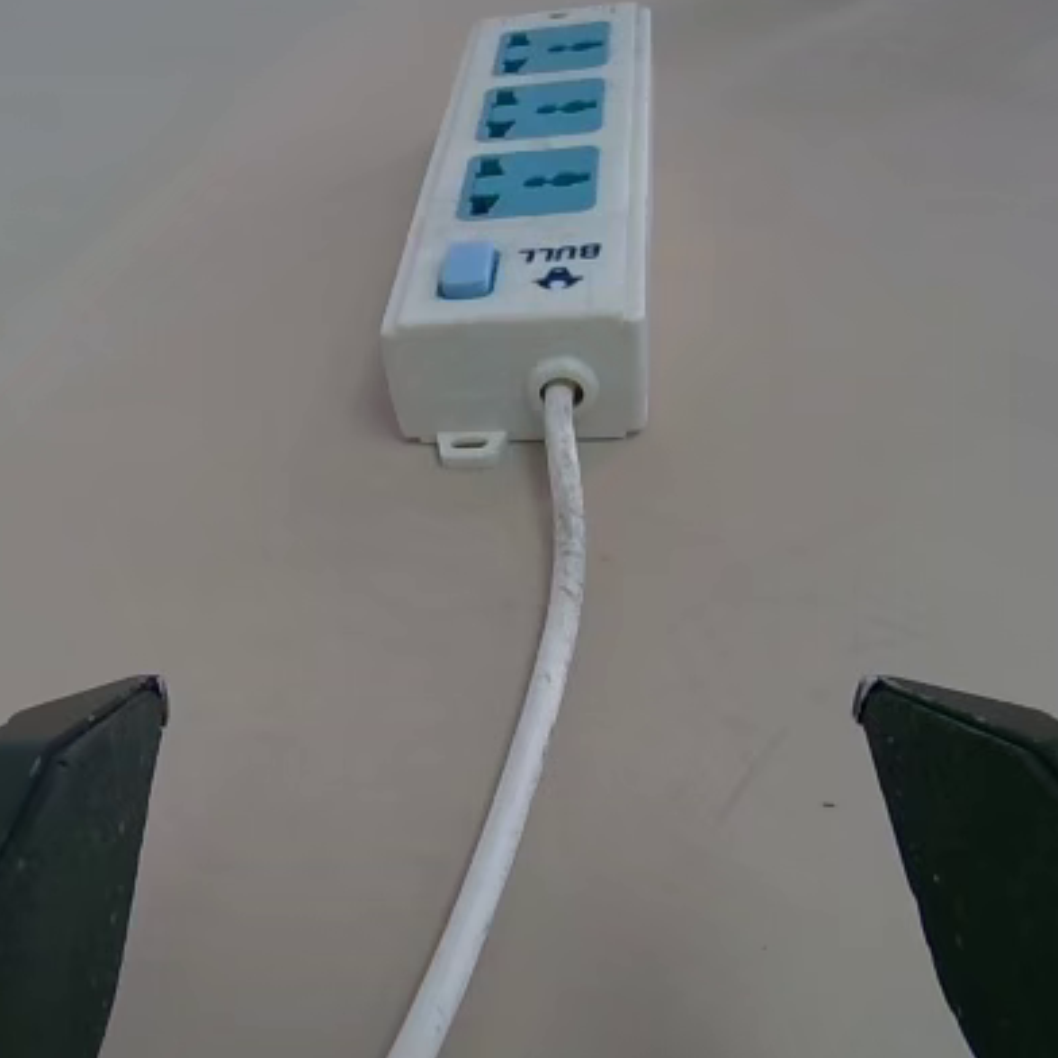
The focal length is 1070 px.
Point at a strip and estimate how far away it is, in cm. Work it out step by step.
Location: (527, 206)
Edges: (413, 221), (647, 224)
Size in the image = √((647 − 413)² + (224 − 221)²) = 234 px
Real size ≈ 5.3 cm
Depth = focal length × real size ÷ size in the image = 1070 × 5.3 ÷ 234 = 24.2 cm
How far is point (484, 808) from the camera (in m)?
0.174
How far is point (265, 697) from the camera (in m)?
0.200
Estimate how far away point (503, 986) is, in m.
0.151
